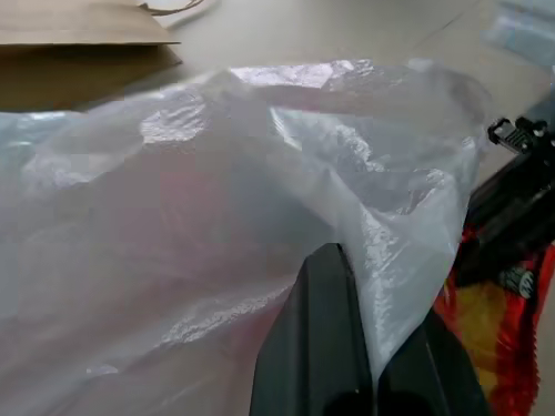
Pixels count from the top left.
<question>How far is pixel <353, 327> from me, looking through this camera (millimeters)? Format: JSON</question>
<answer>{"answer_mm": 64}</answer>
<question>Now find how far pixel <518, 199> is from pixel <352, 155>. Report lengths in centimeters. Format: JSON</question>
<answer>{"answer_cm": 10.9}</answer>
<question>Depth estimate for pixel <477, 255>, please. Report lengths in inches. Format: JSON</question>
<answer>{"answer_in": 7.1}</answer>
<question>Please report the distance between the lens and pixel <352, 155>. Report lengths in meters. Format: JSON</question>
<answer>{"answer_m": 0.104}</answer>
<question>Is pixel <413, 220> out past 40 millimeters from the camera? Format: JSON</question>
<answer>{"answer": true}</answer>
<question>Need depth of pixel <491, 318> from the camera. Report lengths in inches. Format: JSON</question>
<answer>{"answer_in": 7.1}</answer>
